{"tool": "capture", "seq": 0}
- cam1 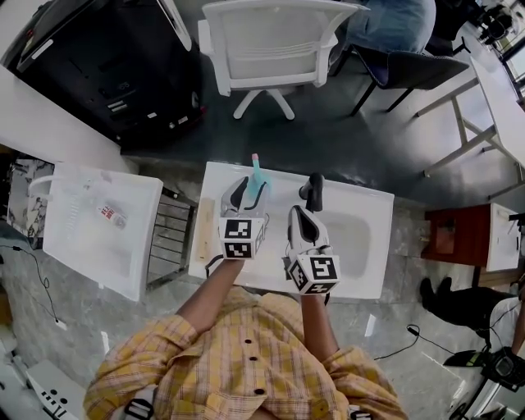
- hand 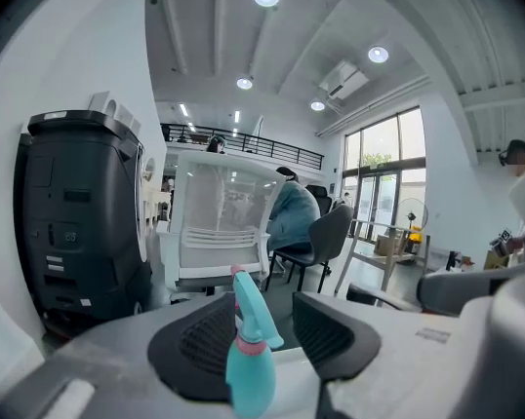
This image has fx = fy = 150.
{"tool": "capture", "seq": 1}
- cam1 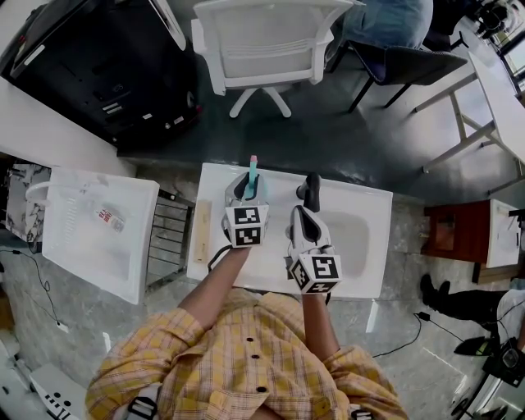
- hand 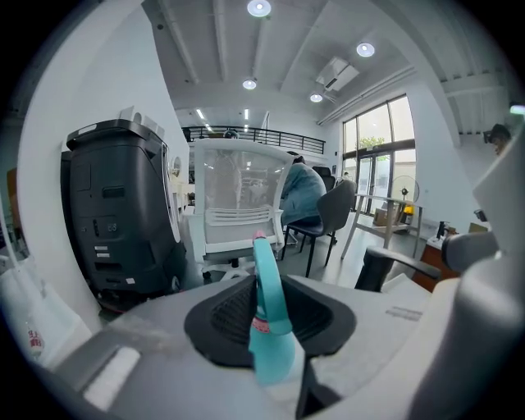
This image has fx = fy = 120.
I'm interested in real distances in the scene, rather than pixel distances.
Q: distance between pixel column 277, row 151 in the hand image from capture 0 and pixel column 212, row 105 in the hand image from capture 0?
It's about 121.2 inches.

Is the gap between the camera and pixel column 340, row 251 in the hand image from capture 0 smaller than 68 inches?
yes

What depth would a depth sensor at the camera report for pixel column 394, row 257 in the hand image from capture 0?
It's about 43.0 inches away.

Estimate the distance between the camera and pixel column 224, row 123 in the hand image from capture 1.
Roughly 192.4 inches from the viewpoint.

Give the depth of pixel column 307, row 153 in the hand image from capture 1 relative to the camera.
Approximately 208.0 inches.

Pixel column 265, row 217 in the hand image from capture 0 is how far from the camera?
Depth: 27.7 inches.

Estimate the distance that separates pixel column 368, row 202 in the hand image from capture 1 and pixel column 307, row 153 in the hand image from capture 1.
The distance is about 132.6 inches.

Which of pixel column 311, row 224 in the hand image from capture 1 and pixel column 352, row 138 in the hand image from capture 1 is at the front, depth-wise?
Pixel column 311, row 224 in the hand image from capture 1 is the nearer one.

